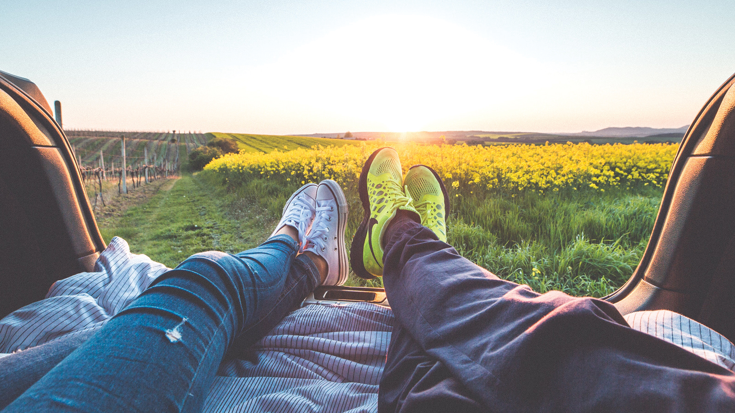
Q: How far apart are the neon yellow running shoe at <378, 209> and the white sneaker at <330, 231> in real space, point to point?
A: approximately 11.5cm
Q: Need to know the nearer one: the spot at <728, 229> or the neon yellow running shoe at <378, 209>.
A: the spot at <728, 229>
Q: How big is the depth gap between the white sneaker at <330, 231> and the spot at <14, 124>?
A: approximately 28.9cm
Q: Tell me the distance from the viewpoint to the spot at <724, 253>.
A: approximately 44.8cm
Q: Guess how far the spot at <730, 215> is from the lens.
A: approximately 44.3cm
Q: Please give distance of the spot at <728, 229> from the spot at <730, 215>.
A: approximately 1.7cm
